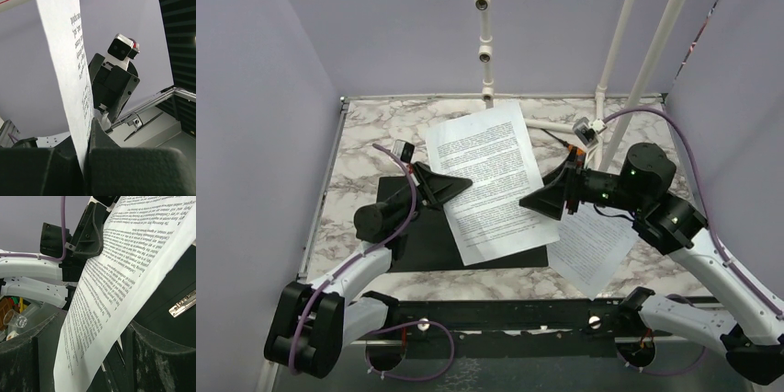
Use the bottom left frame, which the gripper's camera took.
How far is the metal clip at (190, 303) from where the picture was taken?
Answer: 0.445 m.
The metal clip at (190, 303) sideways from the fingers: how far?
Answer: 0.273 m to the right.
